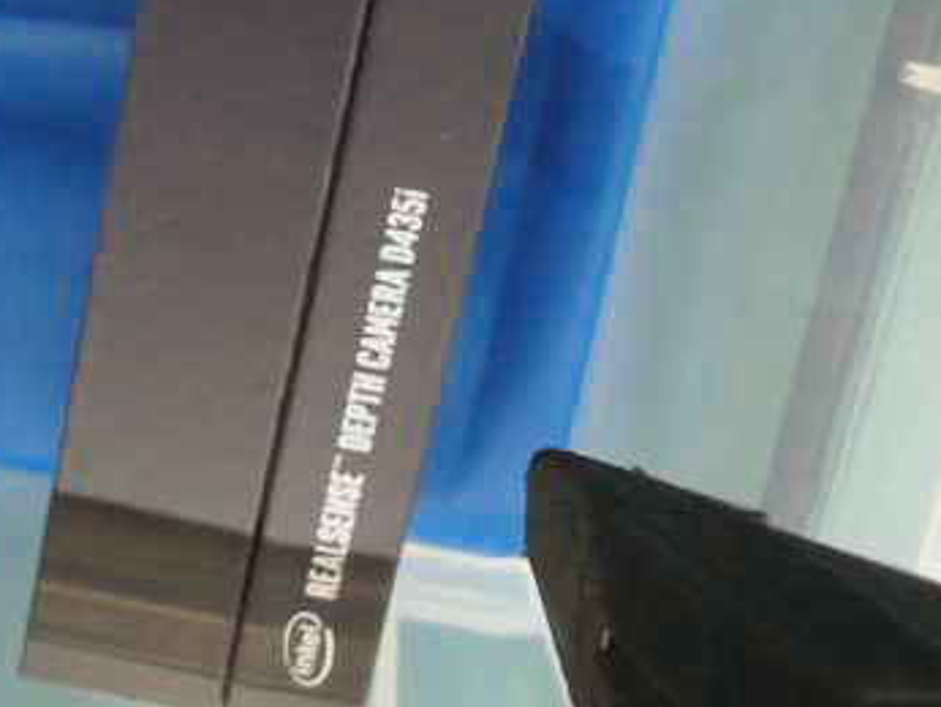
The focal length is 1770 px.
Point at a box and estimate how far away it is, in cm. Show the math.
Location: (305, 218)
Opposite edges: (113, 174), (475, 251)
Size in pixels = √((475 - 113)² + (251 - 174)²) = 370 px
True size ≈ 5.1 cm
Distance from the camera = focal length × true size / size in pixels = 1770 × 5.1 / 370 = 24.4 cm
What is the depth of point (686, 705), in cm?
12.3
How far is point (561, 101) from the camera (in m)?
0.326
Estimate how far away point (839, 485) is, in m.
0.204
